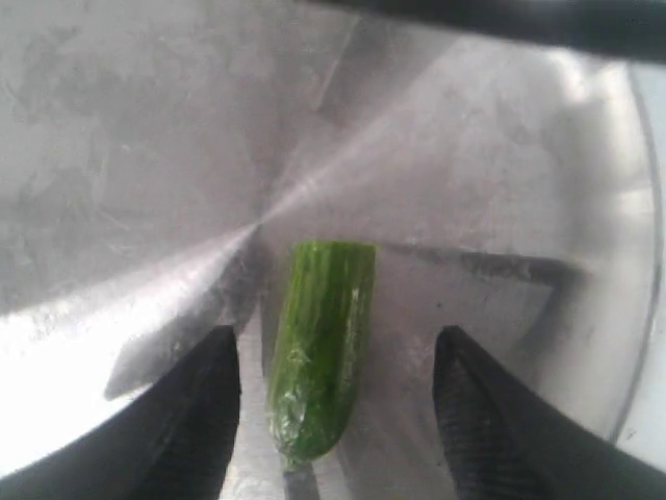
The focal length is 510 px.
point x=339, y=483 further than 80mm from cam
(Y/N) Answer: Y
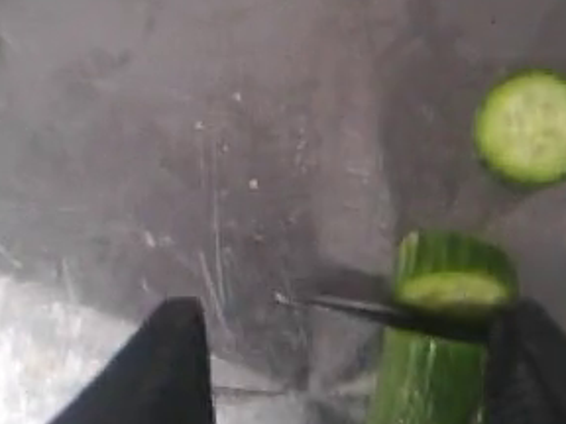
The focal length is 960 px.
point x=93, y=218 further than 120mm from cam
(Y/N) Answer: Y
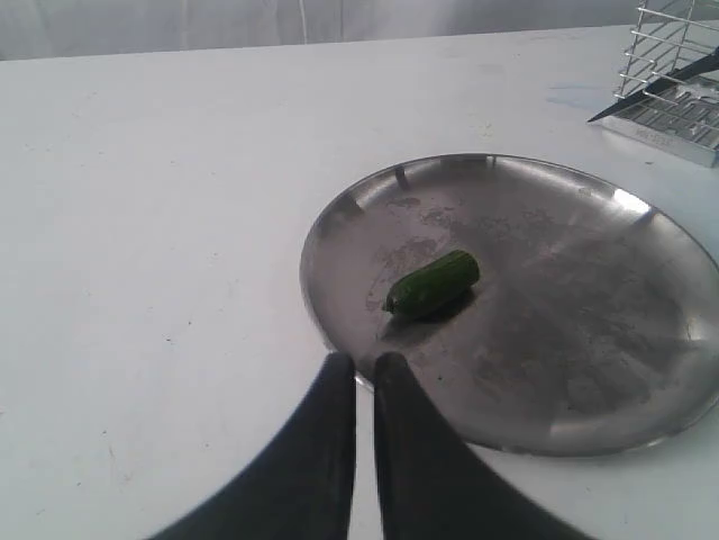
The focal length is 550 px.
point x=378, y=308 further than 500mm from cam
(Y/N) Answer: N
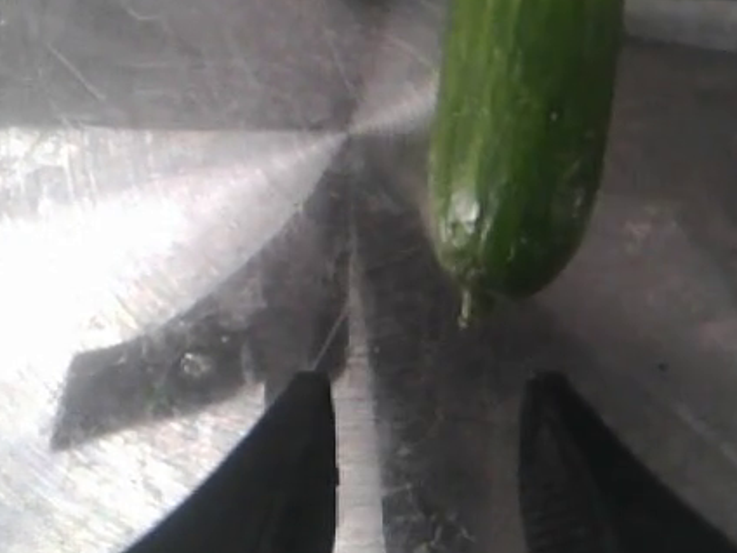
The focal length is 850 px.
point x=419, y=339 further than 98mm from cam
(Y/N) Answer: Y
